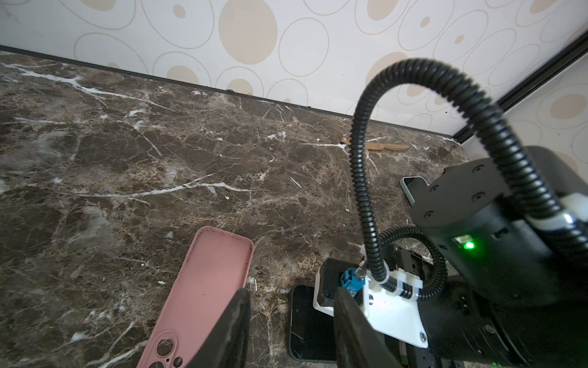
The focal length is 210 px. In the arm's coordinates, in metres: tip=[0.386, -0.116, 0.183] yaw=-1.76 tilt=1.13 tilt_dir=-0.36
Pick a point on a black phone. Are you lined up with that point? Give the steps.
Black phone: pixel (310, 321)
Spot straight below the gripper: (235, 328)
Error right in the image ≈ 0.089 m
Error up in the image ≈ 0.008 m
Image right, in the arm's axes = (cos(yaw), sin(yaw)) = (cos(-1.76), sin(-1.76)) = (-0.188, -0.982)
Image up, in the arm's axes = (-sin(yaw), cos(yaw)) = (0.982, -0.188)
Move = error right * image right + error up * image up = 0.089 * (-0.188, -0.982) + 0.008 * (0.982, -0.188) = (-0.009, -0.089) m
Target = tip + move = (0.386, -0.116) + (-0.009, -0.089) = (0.377, -0.205) m
Length of the move = sqrt((-0.009)^2 + (-0.089)^2) = 0.089 m
Lined up (within 0.02 m)? 0.089 >= 0.02, so no
